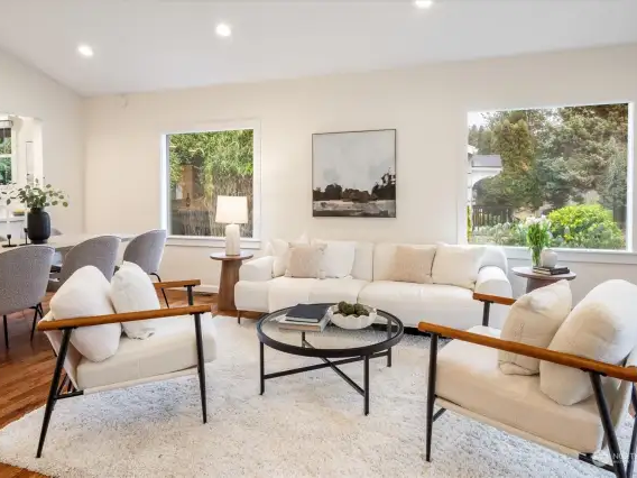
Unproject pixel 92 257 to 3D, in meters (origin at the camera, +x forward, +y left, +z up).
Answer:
(3.72, 1.88, -0.15)

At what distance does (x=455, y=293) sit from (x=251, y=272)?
188 centimetres

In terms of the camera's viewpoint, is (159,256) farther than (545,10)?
Yes

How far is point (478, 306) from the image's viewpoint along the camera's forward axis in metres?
3.57

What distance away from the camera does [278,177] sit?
17.4 ft

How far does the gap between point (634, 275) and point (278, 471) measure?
12.6ft

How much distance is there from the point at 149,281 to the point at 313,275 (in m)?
1.88

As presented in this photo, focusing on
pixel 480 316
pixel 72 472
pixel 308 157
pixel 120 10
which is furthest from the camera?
pixel 308 157

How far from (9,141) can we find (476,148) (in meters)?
5.81

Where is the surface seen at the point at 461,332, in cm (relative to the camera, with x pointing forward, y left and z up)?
(201, -64, -42)

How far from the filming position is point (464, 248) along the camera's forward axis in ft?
13.7

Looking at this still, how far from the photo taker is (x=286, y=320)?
2.81 m

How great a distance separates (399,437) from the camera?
227cm

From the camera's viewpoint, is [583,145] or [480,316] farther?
[583,145]

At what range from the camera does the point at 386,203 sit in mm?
4871

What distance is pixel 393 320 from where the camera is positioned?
295cm

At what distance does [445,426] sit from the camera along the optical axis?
7.73 feet

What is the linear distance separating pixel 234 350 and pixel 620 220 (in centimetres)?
376

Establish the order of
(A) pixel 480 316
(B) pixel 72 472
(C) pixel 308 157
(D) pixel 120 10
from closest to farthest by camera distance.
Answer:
(B) pixel 72 472 < (A) pixel 480 316 < (D) pixel 120 10 < (C) pixel 308 157

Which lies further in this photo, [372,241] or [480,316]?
[372,241]

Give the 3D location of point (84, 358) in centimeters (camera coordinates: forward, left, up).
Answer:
(225, 118, -60)

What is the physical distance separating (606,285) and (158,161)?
5.25 meters

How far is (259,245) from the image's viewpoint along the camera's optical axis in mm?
5453
